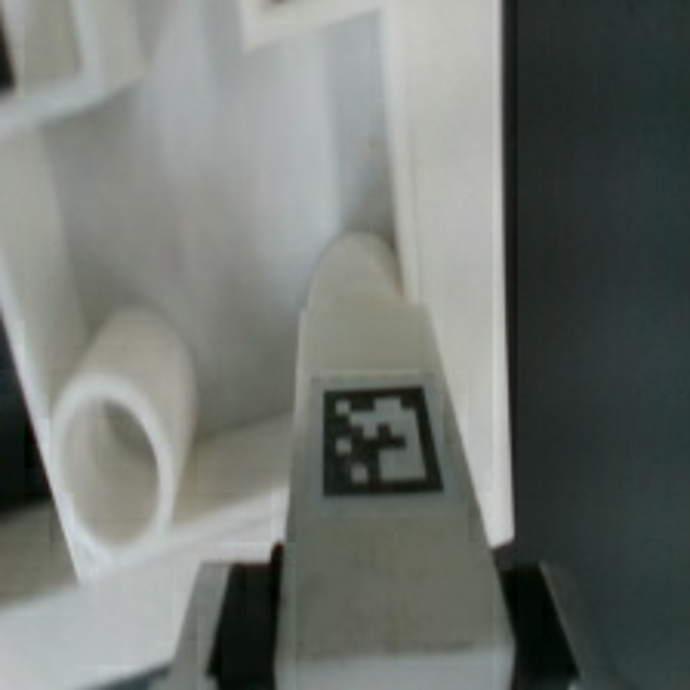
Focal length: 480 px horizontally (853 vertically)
1. Would you say the point at column 346, row 636 is behind the point at column 494, row 186, depth-wise, from the camera's view? True or false?
false
2. Looking at this photo, is the point at column 324, row 448 farther from the camera than the point at column 663, row 217? True or false?
false
3. How far away does the point at column 32, row 355 sit from the point where this was shot?
0.127 metres
4. Is the point at column 417, row 56 less than 0.08 metres from the camera? True or false?
false
5. What distance separates the point at column 324, row 448 from the point at column 417, row 56?
0.059 metres
